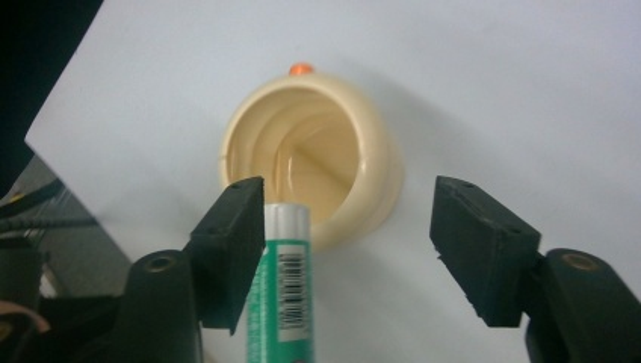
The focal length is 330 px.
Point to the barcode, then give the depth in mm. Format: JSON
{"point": [294, 295], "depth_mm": 135}
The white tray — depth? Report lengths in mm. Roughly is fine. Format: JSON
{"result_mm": null}
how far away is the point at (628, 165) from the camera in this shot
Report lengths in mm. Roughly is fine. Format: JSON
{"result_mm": 201}
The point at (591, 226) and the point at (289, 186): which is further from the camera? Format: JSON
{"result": "point at (289, 186)"}
